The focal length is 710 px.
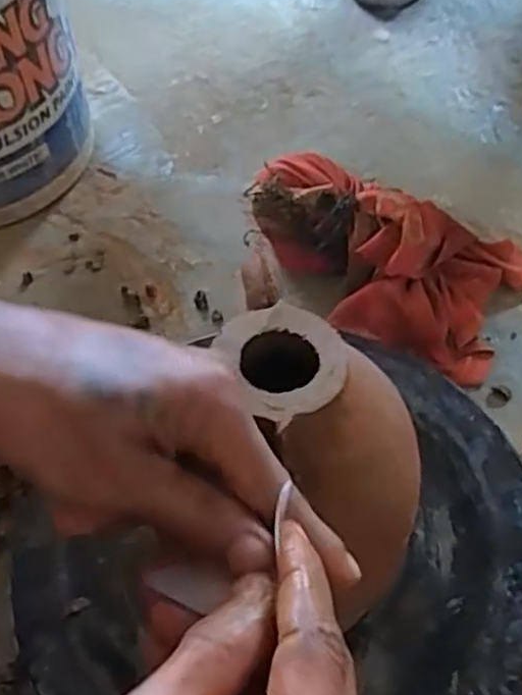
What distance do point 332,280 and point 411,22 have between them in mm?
434

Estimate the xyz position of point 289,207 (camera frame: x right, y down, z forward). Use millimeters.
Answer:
(26, -125, 672)

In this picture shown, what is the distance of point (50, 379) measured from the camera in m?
0.236

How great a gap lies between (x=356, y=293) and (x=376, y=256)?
0.039 metres

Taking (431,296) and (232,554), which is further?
(431,296)

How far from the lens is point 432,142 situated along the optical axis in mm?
826

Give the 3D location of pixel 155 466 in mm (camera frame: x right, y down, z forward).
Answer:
(-36, 42, 243)

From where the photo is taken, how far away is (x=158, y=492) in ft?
0.803

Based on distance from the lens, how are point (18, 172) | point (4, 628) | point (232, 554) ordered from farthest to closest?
point (18, 172), point (4, 628), point (232, 554)

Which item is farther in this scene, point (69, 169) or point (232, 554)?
point (69, 169)

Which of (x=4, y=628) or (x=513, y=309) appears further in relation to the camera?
(x=513, y=309)

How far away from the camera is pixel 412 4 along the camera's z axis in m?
0.964

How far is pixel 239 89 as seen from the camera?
87.8 centimetres

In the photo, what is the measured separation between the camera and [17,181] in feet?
2.400

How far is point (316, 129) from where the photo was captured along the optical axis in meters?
0.821

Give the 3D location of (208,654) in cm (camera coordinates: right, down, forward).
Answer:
(-1.6, 9.3, 20.7)

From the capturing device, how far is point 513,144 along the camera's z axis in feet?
2.672

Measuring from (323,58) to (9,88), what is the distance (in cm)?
39.6

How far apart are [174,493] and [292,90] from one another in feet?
2.346

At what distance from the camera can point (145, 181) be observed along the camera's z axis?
0.797 metres

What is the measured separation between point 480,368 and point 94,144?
48.6cm

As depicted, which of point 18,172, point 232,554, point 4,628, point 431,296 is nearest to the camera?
point 232,554

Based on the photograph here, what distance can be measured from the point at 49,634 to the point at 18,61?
495 mm
